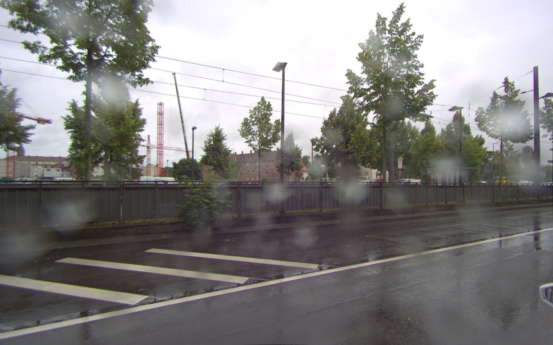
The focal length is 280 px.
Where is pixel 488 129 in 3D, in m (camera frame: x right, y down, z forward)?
(12.52, -2.61, 16.93)

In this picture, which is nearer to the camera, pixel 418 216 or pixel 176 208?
pixel 176 208

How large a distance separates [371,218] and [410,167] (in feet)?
163

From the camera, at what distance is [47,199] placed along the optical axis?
572 cm

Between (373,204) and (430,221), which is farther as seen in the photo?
(430,221)

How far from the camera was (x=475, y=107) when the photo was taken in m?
17.4

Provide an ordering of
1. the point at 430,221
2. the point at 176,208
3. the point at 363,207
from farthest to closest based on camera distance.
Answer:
the point at 430,221, the point at 363,207, the point at 176,208

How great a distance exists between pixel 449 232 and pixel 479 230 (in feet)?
10.7

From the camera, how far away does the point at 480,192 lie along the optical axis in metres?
14.4

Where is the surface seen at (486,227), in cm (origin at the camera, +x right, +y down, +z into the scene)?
(1076, 263, 1470)

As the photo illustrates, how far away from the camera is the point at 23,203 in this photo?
18.2ft

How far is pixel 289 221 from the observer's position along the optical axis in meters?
8.45

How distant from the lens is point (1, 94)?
23.7 metres

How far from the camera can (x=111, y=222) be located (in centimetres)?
653

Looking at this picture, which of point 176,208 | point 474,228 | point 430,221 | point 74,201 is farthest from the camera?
point 474,228

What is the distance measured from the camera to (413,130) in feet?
146

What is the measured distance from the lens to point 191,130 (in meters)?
19.3

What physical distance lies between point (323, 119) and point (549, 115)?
79.5 feet

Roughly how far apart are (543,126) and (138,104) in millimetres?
34768

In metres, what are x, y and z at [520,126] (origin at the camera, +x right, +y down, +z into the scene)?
(13.83, -2.65, 16.20)

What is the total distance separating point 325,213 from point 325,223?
598 millimetres

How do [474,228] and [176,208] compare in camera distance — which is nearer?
[176,208]

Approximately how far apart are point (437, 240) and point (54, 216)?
13.4 metres
